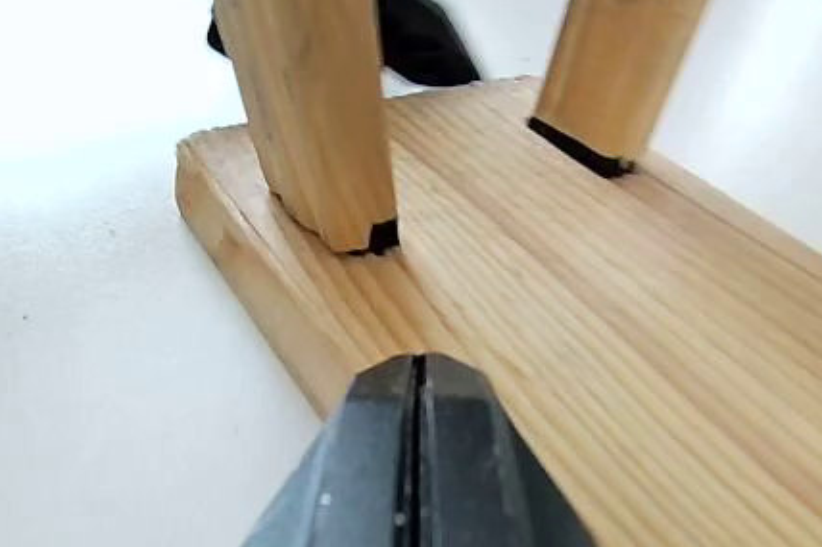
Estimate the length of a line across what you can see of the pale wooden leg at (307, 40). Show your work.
Actual span: about 3.4 cm
Endpoints: (228, 51), (375, 32)
Span in the image = sqrt((375 - 228)^2 + (51 - 32)^2) = 148 px
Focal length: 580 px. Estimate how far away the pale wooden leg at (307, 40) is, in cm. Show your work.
Distance = focal length * actual span / span in the image = 580 * 3.4 / 148 = 13.3 cm
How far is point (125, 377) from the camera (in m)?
0.138
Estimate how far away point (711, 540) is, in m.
0.111
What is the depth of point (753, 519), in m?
0.115
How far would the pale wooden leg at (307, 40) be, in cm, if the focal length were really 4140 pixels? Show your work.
Distance = focal length * actual span / span in the image = 4140 * 3.4 / 148 = 95.1 cm
